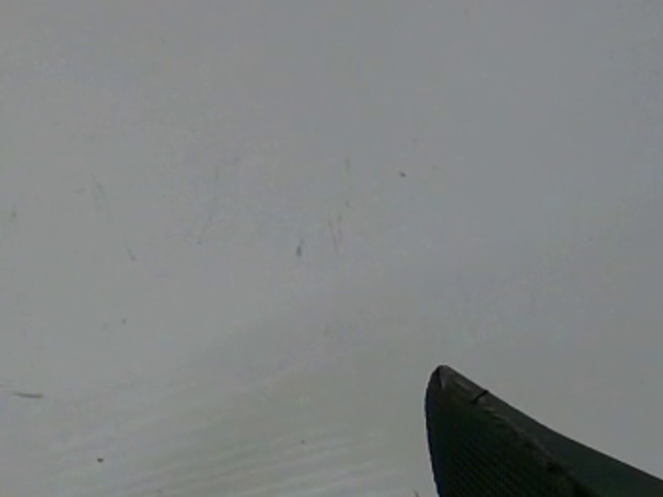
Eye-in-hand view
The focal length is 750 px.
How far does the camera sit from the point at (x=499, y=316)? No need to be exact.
around 26 centimeters
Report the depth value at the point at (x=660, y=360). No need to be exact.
around 24 centimeters
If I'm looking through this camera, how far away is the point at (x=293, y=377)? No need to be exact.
around 25 centimeters
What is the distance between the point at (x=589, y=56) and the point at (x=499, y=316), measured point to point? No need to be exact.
around 12 centimeters
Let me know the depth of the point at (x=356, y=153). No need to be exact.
around 30 centimeters
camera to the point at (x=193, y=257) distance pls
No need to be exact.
around 29 centimeters
